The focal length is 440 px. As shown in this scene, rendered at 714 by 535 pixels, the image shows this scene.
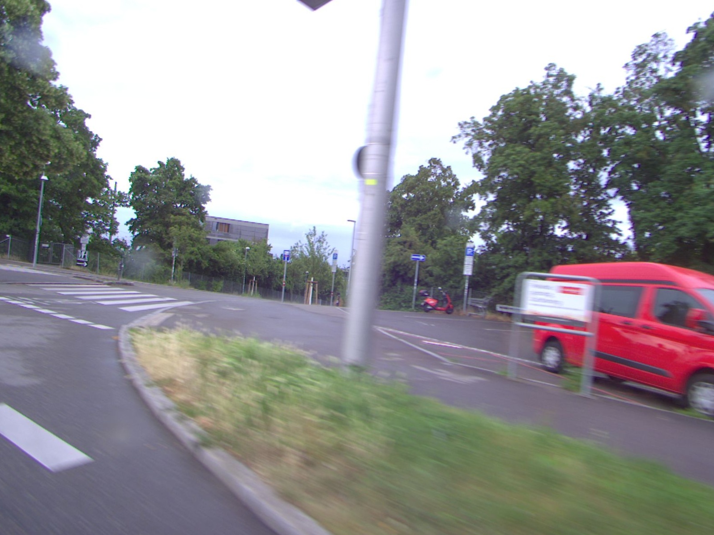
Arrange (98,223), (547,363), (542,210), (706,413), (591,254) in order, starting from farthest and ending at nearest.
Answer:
1. (98,223)
2. (591,254)
3. (542,210)
4. (547,363)
5. (706,413)

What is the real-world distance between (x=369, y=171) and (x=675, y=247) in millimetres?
16968

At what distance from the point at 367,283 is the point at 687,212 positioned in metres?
17.1

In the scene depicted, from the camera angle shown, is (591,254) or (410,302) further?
(410,302)

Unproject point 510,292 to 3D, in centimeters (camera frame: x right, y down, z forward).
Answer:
(752, 118, 2116)

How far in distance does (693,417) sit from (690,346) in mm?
1199

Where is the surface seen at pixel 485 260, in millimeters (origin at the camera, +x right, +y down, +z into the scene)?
(6806, -360, 22987)

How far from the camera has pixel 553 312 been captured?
643cm

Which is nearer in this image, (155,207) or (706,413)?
(706,413)

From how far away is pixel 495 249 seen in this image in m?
24.0

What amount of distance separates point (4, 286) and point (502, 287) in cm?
1958

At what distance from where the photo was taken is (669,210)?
1732 centimetres

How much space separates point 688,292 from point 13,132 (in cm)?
1741

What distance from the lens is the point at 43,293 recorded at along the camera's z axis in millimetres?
13025

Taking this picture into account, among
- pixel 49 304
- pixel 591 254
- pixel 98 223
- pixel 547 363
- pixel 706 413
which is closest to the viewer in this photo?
pixel 706 413

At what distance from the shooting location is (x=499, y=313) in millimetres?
21221

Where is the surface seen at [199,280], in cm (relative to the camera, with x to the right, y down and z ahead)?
(-1617, 130, 4637)

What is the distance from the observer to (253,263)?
48567 millimetres

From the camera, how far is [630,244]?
20.0 metres

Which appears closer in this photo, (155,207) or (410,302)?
(410,302)

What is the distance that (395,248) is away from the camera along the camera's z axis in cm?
2535

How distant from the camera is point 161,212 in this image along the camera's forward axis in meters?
44.6

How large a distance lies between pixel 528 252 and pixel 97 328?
67.9 feet
